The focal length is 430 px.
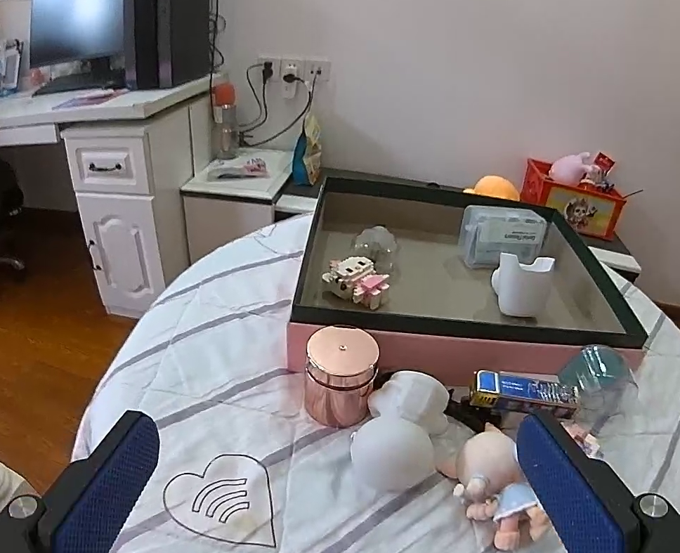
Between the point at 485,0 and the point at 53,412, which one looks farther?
the point at 485,0

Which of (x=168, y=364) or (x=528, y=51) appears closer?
(x=168, y=364)

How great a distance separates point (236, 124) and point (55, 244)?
1079 millimetres

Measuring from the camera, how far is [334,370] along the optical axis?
9.78 inches

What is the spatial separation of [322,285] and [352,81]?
119.8 cm

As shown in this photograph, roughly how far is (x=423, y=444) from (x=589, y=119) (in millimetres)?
1506

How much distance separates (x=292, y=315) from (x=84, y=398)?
1.113m

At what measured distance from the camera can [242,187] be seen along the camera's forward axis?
1.261 metres

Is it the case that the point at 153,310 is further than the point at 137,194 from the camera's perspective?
No

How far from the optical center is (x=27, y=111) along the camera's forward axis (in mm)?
1038

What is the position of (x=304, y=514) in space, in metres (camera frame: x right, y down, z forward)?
(-0.019, 0.131, 0.213)

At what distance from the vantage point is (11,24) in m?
1.316

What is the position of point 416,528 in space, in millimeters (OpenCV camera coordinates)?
(43, 140, 210)

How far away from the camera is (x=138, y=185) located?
1077mm

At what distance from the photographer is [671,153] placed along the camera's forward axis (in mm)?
1270

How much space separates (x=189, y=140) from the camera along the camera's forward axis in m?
1.244

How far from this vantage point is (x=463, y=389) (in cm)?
30.4

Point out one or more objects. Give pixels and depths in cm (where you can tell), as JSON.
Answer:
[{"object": "doll", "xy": [492, 473], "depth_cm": 21.8}, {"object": "white plush", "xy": [401, 431], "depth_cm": 22.7}, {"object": "rose-gold tin", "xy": [343, 375], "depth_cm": 24.6}, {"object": "clear heart dish", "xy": [222, 498]}]
